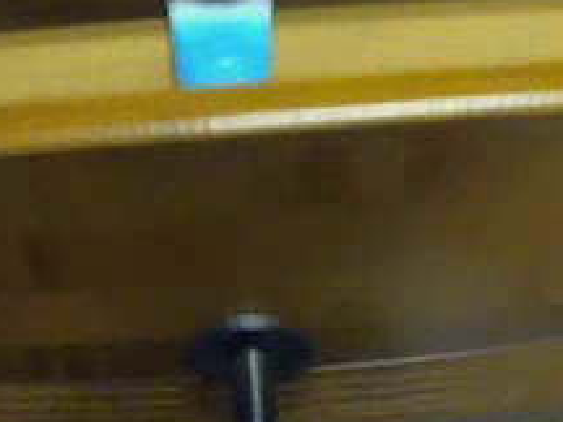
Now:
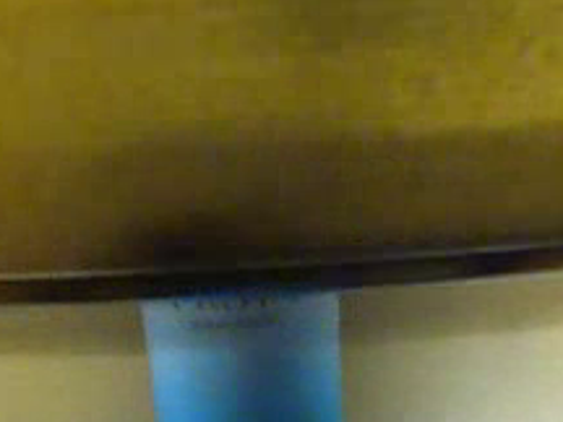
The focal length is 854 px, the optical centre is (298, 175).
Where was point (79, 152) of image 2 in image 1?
out of view
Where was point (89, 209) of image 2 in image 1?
out of view
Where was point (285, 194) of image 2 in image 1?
out of view
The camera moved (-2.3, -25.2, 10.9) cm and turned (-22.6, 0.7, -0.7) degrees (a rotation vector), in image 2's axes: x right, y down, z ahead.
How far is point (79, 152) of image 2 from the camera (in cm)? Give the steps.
Same point in image 1: out of view, so can't triangulate
Depth by eye ≈ 8.6 cm
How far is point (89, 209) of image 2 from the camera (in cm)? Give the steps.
Same point in image 1: out of view, so can't triangulate
Depth by eye ≈ 8.3 cm
